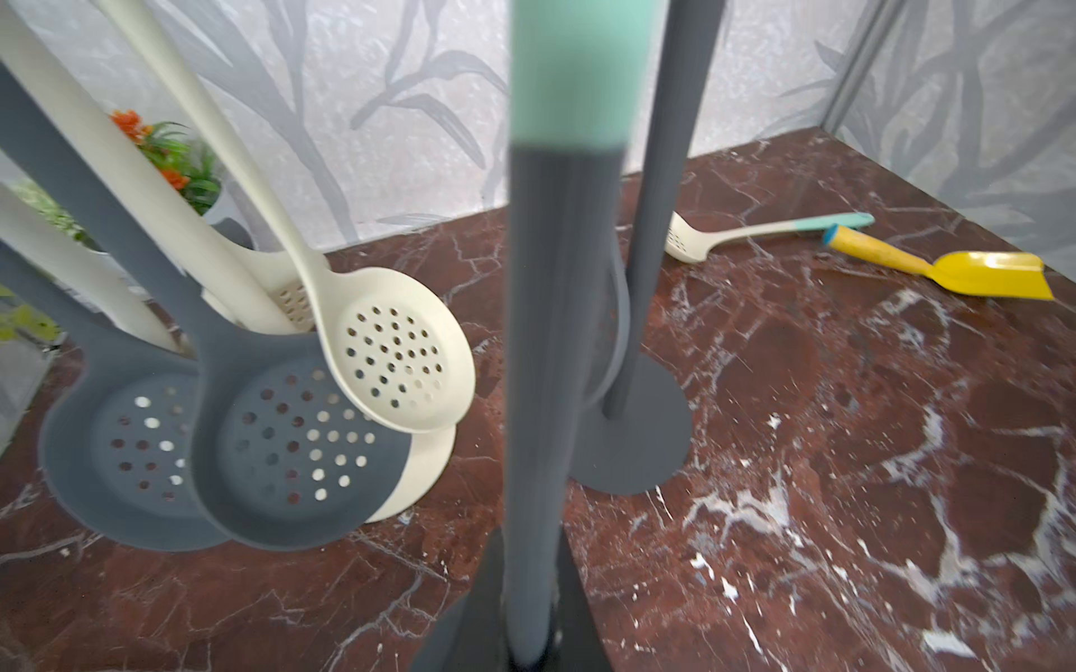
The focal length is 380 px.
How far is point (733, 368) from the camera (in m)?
0.375
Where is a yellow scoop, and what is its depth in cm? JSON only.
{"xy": [981, 274], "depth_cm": 40.2}
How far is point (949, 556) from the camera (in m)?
0.275
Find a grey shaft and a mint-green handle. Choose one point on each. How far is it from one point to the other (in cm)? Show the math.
Grey shaft: pixel (692, 22), depth: about 12.9 cm
Mint-green handle: pixel (853, 220), depth: about 48.0 cm
Gap across the image: about 35.3 cm
Depth gap = 48.0 - 12.9 = 35.1 cm
Total distance = sqrt(gap across the image^2 + depth gap^2) = sqrt(35.3^2 + 35.1^2) = 49.8 cm
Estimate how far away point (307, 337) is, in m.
0.200
